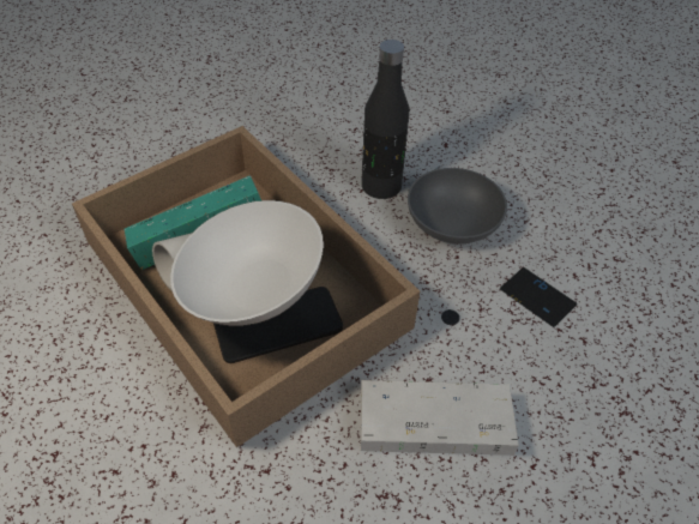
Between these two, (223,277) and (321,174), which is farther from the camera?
(321,174)

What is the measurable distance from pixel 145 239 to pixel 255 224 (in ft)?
0.48

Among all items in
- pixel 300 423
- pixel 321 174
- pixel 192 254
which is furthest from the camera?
pixel 321 174

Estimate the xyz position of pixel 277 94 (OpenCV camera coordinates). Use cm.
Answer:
(-12.2, -28.4, 115.0)

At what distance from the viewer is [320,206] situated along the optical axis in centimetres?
87.3

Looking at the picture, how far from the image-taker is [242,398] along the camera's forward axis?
0.69 metres

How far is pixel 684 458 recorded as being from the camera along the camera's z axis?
740mm

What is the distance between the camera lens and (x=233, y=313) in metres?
0.78

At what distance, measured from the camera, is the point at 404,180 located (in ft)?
3.34

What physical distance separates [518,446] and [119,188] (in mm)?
591

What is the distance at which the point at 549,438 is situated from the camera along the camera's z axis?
75.2 centimetres

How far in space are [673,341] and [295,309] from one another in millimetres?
467

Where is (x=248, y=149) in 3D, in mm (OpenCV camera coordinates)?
(-144, -161, 971)

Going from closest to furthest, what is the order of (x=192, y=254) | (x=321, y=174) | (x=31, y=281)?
(x=192, y=254) → (x=31, y=281) → (x=321, y=174)

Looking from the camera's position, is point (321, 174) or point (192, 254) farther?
point (321, 174)

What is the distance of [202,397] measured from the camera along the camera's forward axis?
0.76m

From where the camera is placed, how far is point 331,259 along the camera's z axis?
0.91 m

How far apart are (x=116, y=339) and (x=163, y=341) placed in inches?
2.85

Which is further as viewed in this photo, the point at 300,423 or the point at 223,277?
the point at 223,277

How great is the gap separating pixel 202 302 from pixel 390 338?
0.23m

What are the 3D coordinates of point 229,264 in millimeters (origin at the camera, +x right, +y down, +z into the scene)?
(-147, 3, 830)

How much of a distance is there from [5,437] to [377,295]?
0.46m

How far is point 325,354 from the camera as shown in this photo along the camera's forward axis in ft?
2.40
